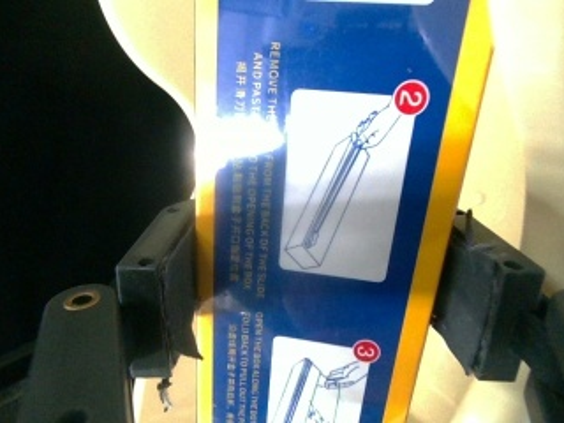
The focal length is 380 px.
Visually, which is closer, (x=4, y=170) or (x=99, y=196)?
(x=4, y=170)

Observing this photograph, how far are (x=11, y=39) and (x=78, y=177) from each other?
0.275 metres

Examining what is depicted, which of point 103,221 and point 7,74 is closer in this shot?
point 7,74

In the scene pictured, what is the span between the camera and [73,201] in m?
0.809

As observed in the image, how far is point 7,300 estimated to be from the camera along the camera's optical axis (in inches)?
31.24

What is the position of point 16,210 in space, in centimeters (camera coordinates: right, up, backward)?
(-53.6, 0.2, -75.4)

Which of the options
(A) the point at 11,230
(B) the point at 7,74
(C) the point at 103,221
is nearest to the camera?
(B) the point at 7,74

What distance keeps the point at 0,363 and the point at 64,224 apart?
34.4cm

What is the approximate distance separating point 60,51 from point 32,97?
4.08 inches

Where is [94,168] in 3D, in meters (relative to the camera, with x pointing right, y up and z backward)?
(-0.402, 0.092, -0.806)

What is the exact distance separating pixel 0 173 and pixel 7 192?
0.132 ft

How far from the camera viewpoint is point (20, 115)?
0.713 m

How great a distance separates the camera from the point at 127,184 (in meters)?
0.831

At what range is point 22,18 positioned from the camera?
672 millimetres

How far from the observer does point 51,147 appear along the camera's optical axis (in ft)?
2.487

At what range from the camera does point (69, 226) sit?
821 mm

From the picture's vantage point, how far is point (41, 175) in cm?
76.4
